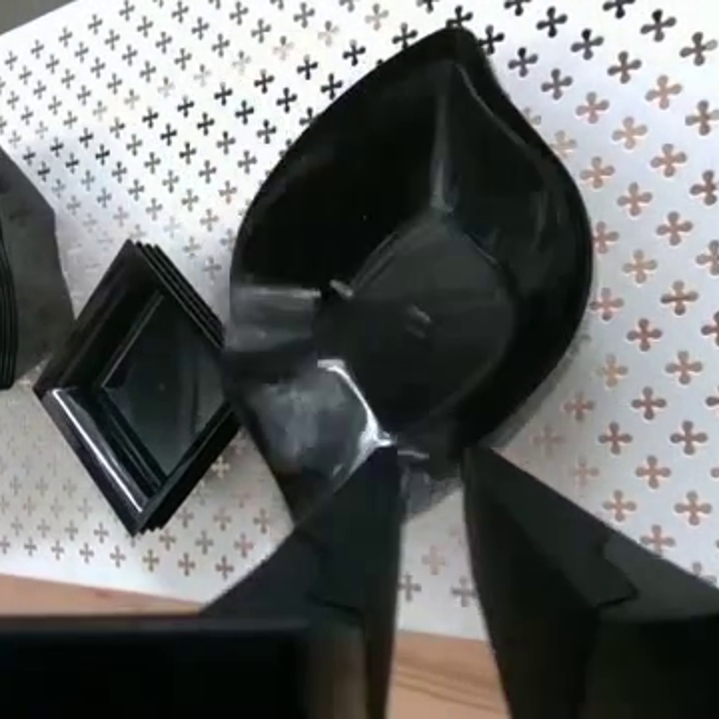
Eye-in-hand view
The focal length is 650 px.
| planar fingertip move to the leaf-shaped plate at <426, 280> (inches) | left by 0.0, up by 0.9 |
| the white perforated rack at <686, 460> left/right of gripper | right |
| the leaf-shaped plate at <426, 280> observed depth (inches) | 5.3 |
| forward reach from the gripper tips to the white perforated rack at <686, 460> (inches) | 1.3 |
